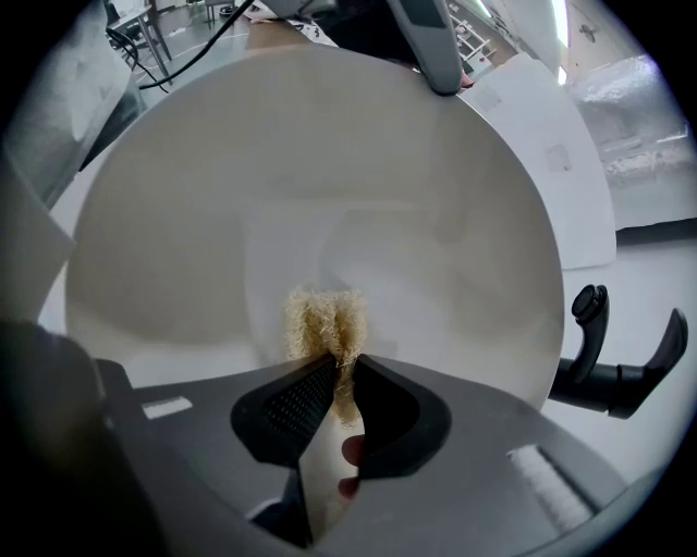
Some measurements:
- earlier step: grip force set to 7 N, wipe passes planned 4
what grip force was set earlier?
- 7 N
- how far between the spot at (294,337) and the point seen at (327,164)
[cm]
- 12.6 cm
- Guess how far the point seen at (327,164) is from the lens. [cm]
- 10.1 cm
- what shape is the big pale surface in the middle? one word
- Round
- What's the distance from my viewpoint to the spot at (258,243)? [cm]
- 10.9 cm
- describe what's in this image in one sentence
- A fisheye view of a gripper with black fingertips pinching a tan, fibrous piece of material in front of a large pale round surface.
